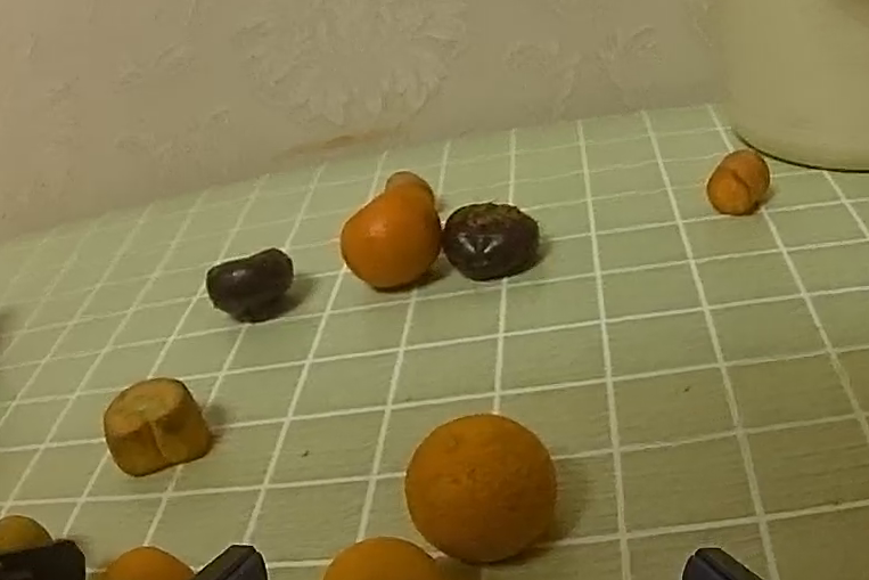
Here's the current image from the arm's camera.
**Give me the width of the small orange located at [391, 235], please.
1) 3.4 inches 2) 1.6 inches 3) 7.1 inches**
2

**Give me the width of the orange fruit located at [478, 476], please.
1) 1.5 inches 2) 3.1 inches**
1

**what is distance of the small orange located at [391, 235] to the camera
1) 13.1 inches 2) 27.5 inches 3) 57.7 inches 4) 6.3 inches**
1

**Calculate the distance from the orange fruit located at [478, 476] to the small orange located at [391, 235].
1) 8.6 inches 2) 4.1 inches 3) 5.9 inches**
3

